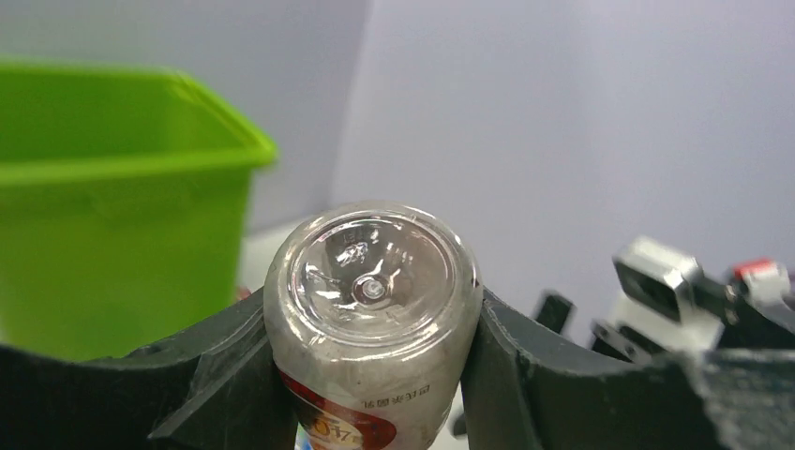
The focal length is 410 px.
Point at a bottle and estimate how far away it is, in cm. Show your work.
Pixel: (373, 295)
Opposite edges: (266, 325), (475, 325)
Apparent size = 475 − 266 = 209 px
Real size ≈ 4.9 cm
Depth = focal length × real size ÷ apparent size = 410 × 4.9 ÷ 209 = 9.6 cm
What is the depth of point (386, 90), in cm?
89.8
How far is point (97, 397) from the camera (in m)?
0.05
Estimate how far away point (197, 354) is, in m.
0.07
